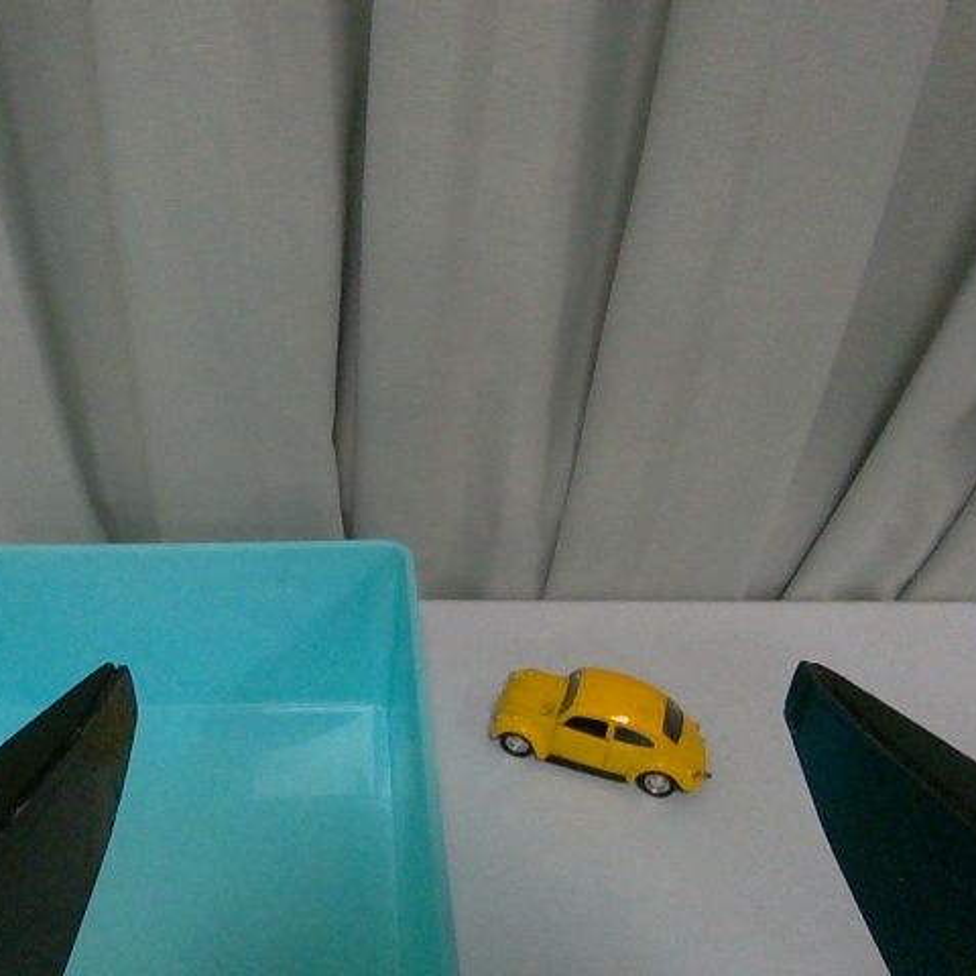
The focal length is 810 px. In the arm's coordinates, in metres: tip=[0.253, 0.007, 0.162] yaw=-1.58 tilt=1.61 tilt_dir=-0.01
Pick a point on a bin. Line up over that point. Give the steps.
Bin: pixel (407, 608)
Going straight down, the gripper lands: below the image
Offset right in the image ~ 0.008 m
Offset up in the image ~ 0.216 m
Image right, in the arm's axes = (cos(yaw), sin(yaw)) = (cos(-1.58), sin(-1.58)) = (-0.009, -1.000)
Image up, in the arm's axes = (-sin(yaw), cos(yaw)) = (1.000, -0.009)
Move = offset right * image right + offset up * image up = 0.008 * (-0.009, -1.000) + 0.216 * (1.000, -0.009) = (0.216, -0.010) m
Target = tip + move = (0.253, 0.007) + (0.216, -0.010) = (0.469, -0.003) m
Distance to move = sqrt(0.216**2 + (-0.010)**2) = 0.216 m
Lined up before moving (within 0.02 m)? 0.216 >= 0.02, so no
